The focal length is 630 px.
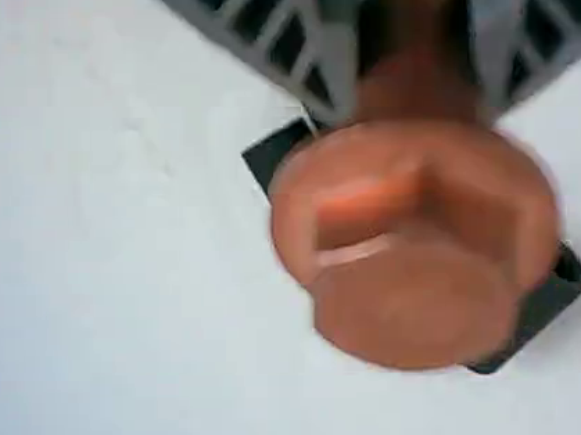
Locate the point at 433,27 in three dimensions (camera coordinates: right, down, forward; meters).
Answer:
(0.020, -0.027, 0.092)

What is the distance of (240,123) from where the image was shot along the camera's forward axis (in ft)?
1.056

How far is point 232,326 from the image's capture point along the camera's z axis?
0.340 metres

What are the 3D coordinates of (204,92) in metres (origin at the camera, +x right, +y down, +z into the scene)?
(-0.043, -0.063, 0.317)

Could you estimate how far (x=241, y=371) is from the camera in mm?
345

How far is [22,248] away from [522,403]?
279 mm

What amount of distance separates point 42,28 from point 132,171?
81 millimetres

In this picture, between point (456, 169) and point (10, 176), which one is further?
point (10, 176)

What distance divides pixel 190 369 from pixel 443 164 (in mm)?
291

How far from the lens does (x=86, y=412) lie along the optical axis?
34.0 cm

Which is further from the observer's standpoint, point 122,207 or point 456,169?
point 122,207

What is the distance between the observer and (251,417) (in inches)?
13.80

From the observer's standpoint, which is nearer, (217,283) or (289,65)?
(289,65)

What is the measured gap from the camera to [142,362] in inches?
13.31

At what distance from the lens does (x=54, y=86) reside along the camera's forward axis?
30.6 cm

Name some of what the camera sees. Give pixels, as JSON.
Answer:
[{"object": "copper bolt", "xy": [412, 247]}]

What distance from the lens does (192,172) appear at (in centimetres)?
32.4

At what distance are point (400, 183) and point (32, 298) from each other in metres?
0.292
